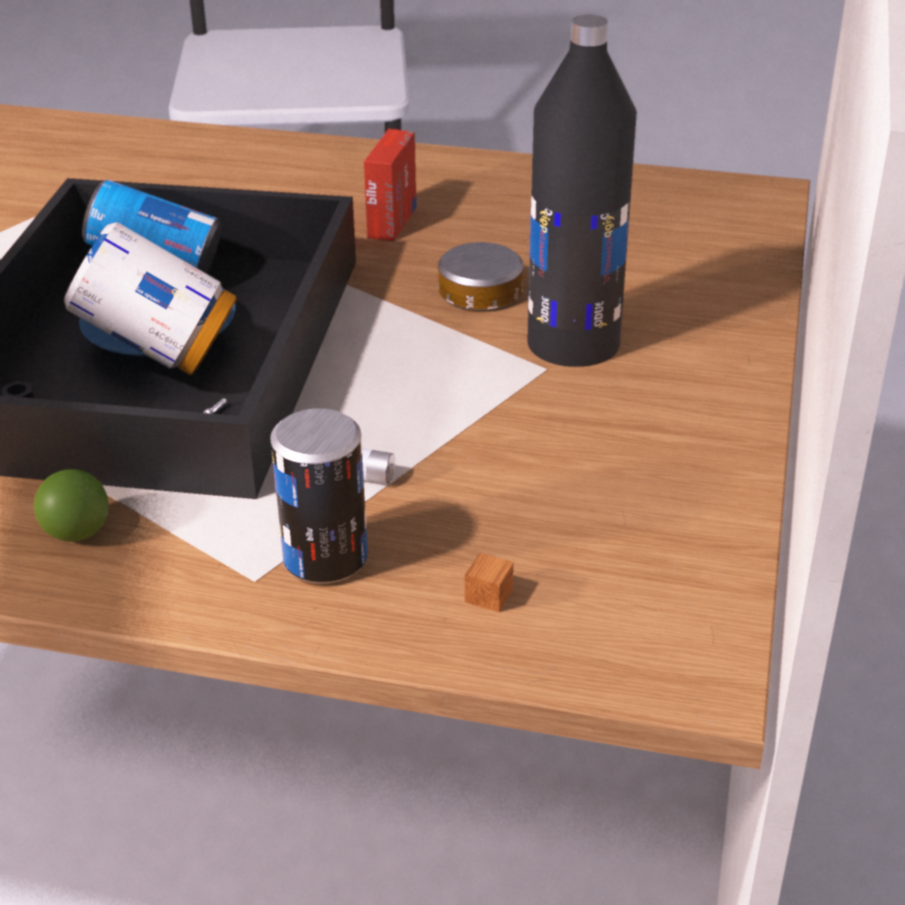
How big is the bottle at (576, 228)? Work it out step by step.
Real size ≈ 31.6 cm
Endpoints: (567, 365), (592, 14)
Size in pixels = √((592 − 567)² + (365 − 14)²) = 352 px
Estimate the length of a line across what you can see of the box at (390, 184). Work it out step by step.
Real size ≈ 11.8 cm
Endpoints: (390, 129), (390, 240)
Size in pixels = 240 − 129 = 111 px
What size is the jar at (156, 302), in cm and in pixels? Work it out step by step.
Real size ≈ 12.5 cm
Endpoints: (84, 261), (215, 336)
Size in pixels = √((215 − 84)² + (336 − 261)²) = 151 px
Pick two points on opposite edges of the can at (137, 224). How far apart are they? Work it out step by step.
Real size ≈ 12.9 cm
Endpoints: (87, 208), (216, 251)
Size in pixels = √((216 − 87)² + (251 − 208)²) = 136 px
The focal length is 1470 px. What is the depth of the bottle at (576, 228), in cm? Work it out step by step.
Distance from the camera = focal length × real size / size in pixels = 1470 × 31.6 / 352 = 132.0 cm
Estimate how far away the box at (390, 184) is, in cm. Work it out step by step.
Distance from the camera = focal length × real size / size in pixels = 1470 × 11.8 / 111 = 156.3 cm
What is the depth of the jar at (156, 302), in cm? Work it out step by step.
Distance from the camera = focal length × real size / size in pixels = 1470 × 12.5 / 151 = 121.7 cm
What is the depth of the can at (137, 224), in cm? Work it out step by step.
Distance from the camera = focal length × real size / size in pixels = 1470 × 12.9 / 136 = 139.4 cm
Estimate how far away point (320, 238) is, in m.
1.50
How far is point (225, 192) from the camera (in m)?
1.48
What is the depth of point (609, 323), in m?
1.34
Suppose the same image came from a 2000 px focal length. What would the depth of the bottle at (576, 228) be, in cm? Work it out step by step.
Distance from the camera = focal length × real size / size in pixels = 2000 × 31.6 / 352 = 179.5 cm
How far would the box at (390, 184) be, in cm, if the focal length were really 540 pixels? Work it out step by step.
Distance from the camera = focal length × real size / size in pixels = 540 × 11.8 / 111 = 57.4 cm
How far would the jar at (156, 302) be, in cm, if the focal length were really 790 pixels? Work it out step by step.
Distance from the camera = focal length × real size / size in pixels = 790 × 12.5 / 151 = 65.4 cm
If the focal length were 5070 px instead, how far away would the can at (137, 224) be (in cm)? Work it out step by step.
Distance from the camera = focal length × real size / size in pixels = 5070 × 12.9 / 136 = 480.9 cm
